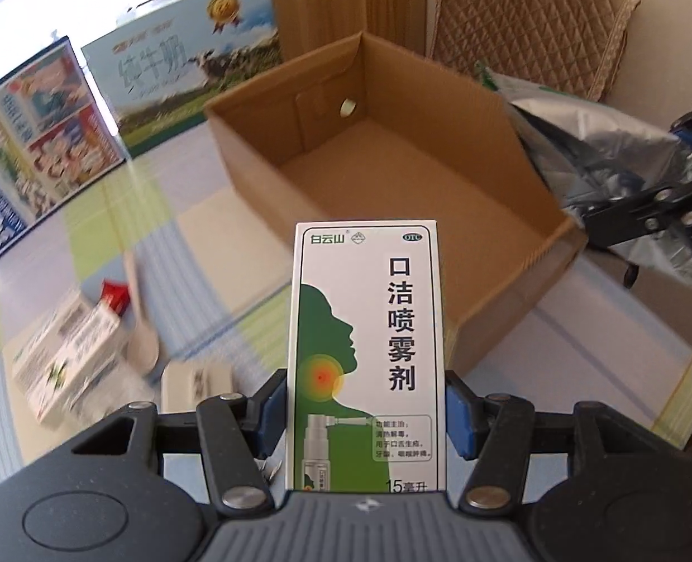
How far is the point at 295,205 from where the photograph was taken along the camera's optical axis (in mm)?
299

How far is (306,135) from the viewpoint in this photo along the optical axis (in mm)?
471

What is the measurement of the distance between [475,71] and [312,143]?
0.481 meters

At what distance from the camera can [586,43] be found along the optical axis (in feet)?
1.752

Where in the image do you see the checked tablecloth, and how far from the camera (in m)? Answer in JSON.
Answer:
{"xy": [96, 235], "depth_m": 0.466}

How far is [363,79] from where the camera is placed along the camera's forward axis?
46.2 cm

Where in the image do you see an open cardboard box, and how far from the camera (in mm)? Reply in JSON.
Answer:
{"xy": [403, 185], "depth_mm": 450}

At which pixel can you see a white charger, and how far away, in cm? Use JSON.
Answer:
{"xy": [196, 386], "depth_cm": 31.0}

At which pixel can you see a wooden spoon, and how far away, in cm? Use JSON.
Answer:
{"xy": [143, 330], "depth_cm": 37.5}

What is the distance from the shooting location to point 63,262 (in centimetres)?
44.9

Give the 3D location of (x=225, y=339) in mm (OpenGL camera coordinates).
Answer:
(-110, -53, -373)

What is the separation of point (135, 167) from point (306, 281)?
504 mm

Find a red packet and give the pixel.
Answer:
(113, 296)

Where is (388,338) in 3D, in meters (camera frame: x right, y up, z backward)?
(0.014, -0.019, -0.137)

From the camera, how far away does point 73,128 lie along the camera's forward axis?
1.447ft

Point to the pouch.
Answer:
[599, 146]

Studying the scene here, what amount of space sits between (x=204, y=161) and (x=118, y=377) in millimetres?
307

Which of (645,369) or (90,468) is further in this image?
(645,369)

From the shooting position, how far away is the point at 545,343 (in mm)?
340

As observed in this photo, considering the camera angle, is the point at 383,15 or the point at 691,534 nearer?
the point at 691,534

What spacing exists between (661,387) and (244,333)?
0.391m

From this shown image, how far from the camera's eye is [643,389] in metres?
0.300

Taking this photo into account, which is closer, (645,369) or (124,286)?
(645,369)
